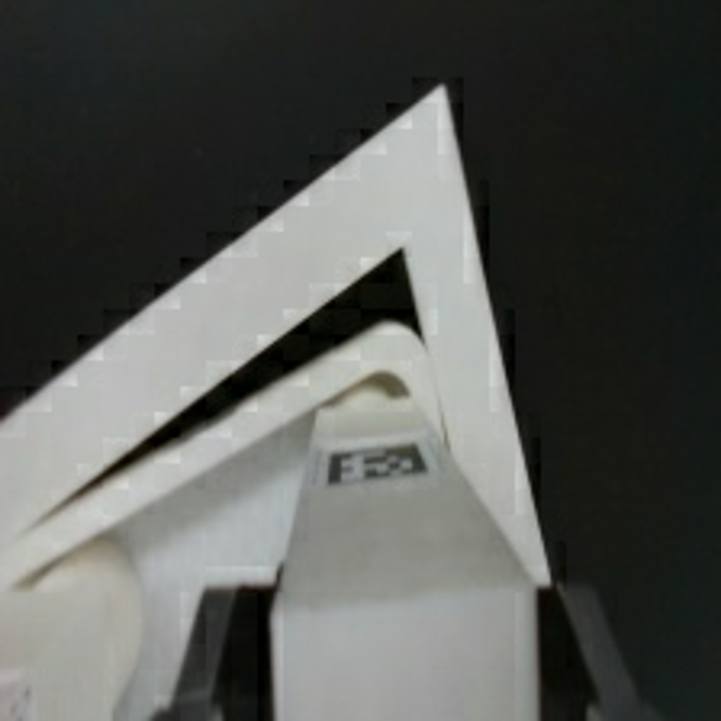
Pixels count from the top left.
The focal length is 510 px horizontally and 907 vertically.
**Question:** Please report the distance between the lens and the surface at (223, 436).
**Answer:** Somewhere near 6.4 inches.

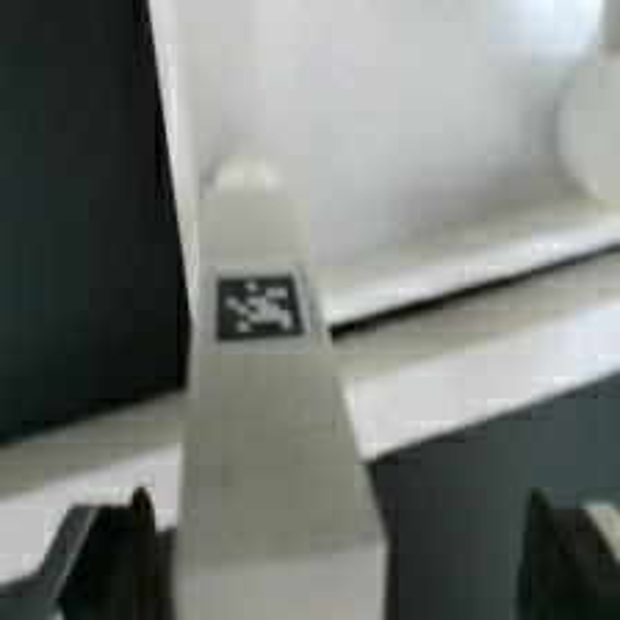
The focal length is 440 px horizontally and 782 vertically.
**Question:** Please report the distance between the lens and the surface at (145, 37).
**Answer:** Somewhere near 7.1 inches.

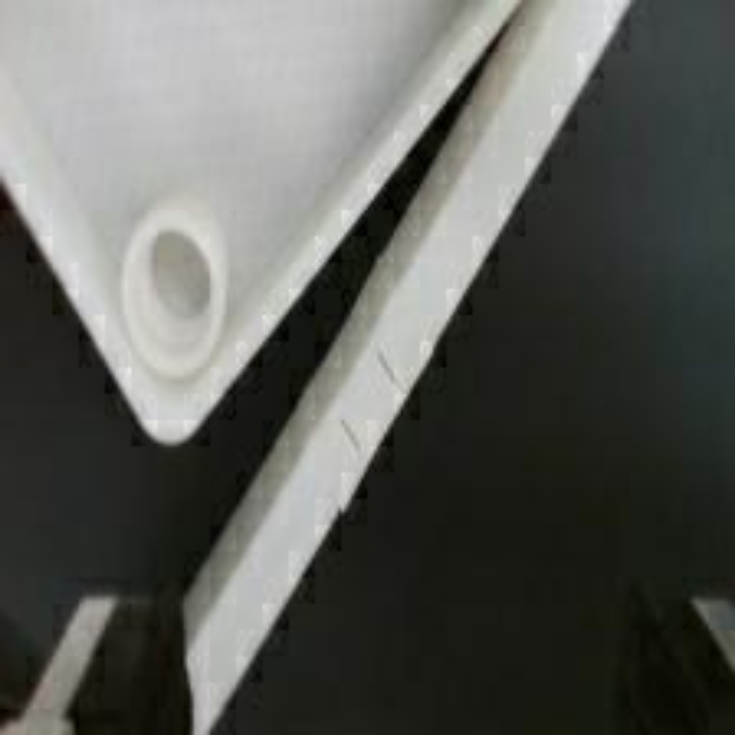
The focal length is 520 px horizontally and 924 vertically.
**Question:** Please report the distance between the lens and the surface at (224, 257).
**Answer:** Somewhere near 7.2 inches.

